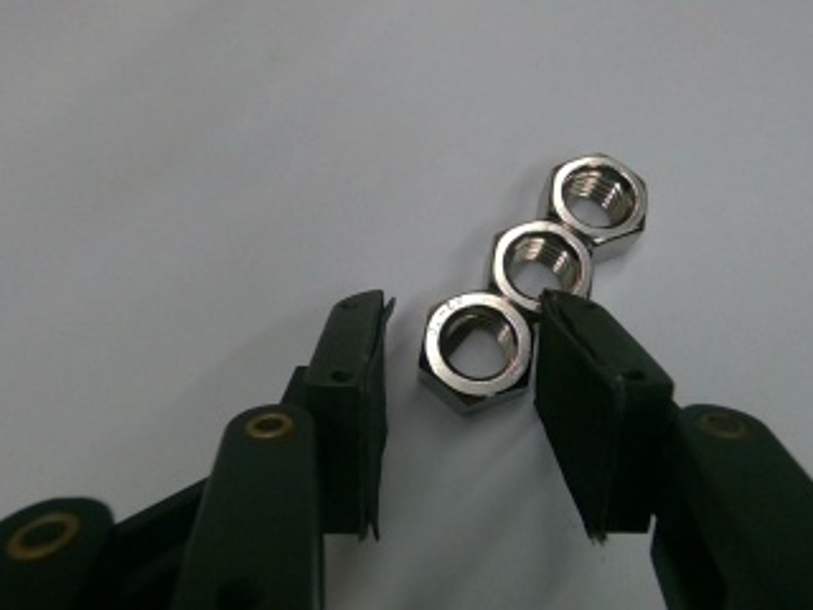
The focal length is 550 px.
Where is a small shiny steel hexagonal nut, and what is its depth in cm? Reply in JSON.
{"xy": [471, 311], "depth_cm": 10.6}
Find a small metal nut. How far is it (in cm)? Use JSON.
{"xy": [539, 242], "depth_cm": 11.9}
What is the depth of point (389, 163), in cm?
13.3
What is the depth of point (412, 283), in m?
0.123
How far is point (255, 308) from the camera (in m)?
0.120
